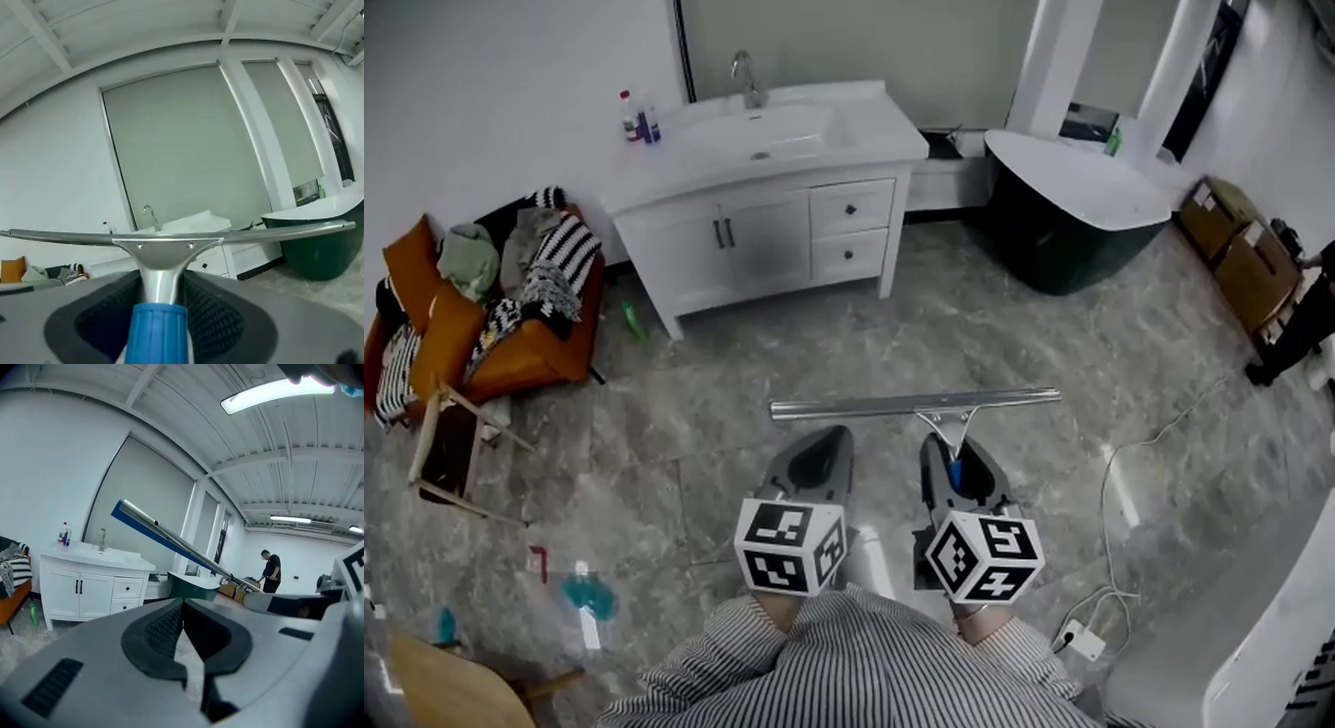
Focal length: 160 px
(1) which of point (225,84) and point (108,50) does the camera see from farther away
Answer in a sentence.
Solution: In terms of distance to the camera, between point (225,84) and point (108,50) the larger belongs to point (225,84).
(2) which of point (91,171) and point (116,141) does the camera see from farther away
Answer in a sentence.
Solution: In terms of distance to the camera, between point (91,171) and point (116,141) the larger belongs to point (116,141).
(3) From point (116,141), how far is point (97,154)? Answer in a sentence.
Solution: The distance from point (116,141) to point (97,154) is 30 centimetres.
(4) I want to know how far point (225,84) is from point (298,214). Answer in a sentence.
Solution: In the real scene, point (225,84) and point (298,214) are separated by 180 centimetres, point to point.
